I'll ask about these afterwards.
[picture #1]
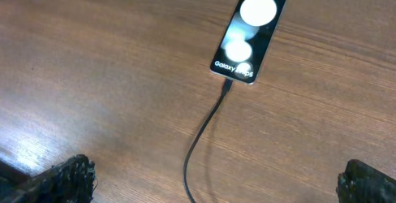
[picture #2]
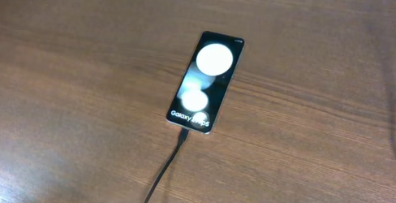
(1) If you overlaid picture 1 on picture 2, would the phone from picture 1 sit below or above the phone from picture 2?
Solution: above
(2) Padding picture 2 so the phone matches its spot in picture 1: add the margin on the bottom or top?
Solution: bottom
